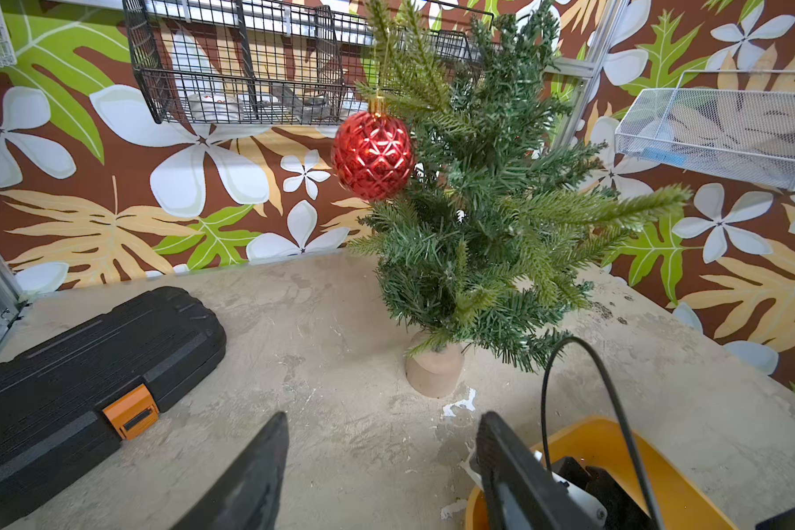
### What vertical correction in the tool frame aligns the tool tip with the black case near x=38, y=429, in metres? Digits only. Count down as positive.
0.158

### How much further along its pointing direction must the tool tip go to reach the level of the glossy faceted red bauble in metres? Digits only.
0.132

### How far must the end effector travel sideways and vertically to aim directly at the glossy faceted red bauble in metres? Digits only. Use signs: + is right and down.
(-0.009, -0.062)

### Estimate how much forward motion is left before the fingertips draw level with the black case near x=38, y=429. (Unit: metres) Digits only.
0.113

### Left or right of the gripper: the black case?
left

